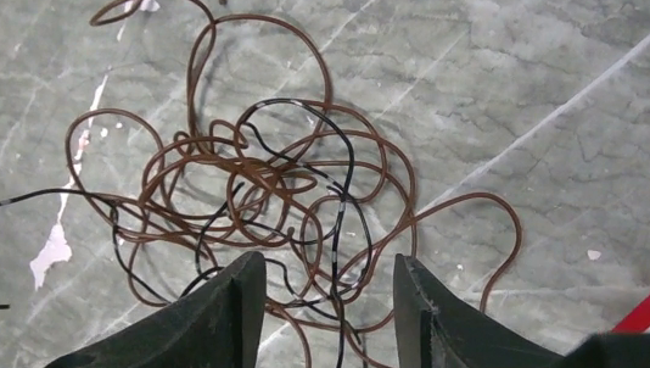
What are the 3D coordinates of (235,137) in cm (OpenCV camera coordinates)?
(-3.6, -1.9, 22.0)

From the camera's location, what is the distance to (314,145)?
0.21 m

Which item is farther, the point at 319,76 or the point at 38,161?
the point at 38,161

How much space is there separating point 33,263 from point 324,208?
0.16 meters

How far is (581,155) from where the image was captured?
18.2 cm

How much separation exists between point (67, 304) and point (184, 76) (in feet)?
0.43

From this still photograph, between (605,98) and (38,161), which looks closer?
(605,98)

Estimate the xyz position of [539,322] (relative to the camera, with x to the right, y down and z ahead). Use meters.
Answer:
(0.081, 0.052, 0.194)

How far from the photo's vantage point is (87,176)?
24.9cm

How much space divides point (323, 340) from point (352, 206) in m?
0.06

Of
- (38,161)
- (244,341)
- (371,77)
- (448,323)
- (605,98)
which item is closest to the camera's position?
(448,323)

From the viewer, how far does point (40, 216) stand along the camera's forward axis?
26.1 cm

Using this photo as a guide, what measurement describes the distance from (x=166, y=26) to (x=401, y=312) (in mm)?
167

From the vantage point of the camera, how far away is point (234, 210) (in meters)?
0.22

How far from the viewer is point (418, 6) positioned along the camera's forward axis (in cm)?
19.3

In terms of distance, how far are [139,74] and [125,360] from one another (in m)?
0.18

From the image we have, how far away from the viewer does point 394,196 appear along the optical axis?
0.20m

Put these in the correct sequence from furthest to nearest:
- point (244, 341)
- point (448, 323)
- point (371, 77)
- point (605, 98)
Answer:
point (371, 77) → point (605, 98) → point (244, 341) → point (448, 323)

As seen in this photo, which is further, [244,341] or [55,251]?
[55,251]

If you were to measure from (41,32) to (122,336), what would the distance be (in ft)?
0.67

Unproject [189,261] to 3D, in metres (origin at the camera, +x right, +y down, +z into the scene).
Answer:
(-0.060, 0.035, 0.239)

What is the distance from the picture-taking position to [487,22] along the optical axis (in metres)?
0.19

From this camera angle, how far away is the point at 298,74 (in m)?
0.21
